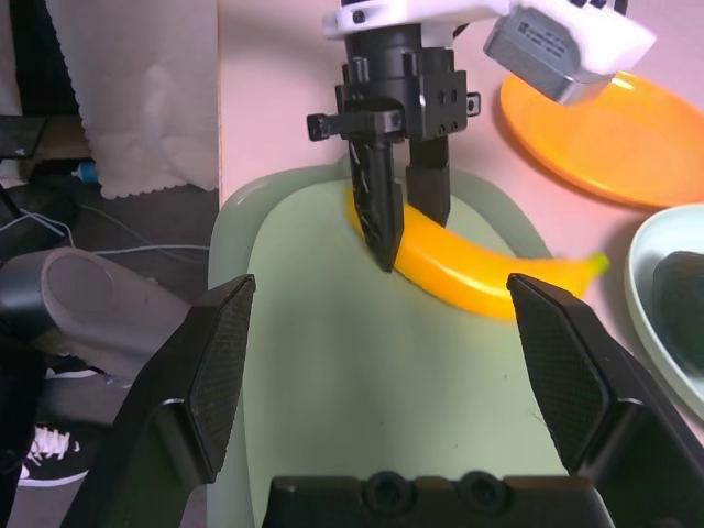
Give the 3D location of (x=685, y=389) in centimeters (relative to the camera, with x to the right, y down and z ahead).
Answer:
(17.8, 6.6, 22.4)

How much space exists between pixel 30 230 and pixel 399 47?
3.635 feet

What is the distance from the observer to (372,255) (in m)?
0.28

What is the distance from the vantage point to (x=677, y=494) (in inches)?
2.61

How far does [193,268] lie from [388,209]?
2.935ft

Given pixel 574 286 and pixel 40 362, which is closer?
pixel 574 286

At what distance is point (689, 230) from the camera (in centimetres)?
30.5

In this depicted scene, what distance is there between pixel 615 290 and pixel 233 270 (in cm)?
24.9

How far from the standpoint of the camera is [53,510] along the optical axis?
2.442 ft

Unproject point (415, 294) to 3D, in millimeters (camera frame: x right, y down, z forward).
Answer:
(42, 19, 263)

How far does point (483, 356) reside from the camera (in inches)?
9.63

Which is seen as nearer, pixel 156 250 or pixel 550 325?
pixel 550 325

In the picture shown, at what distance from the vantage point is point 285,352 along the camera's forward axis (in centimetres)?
23.3

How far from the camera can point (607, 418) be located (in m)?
0.08

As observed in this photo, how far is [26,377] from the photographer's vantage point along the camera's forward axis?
1.194 ft

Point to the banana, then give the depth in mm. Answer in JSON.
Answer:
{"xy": [462, 281], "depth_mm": 242}

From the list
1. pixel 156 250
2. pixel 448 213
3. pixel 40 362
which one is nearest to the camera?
pixel 448 213

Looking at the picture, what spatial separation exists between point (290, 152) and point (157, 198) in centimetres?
94.0
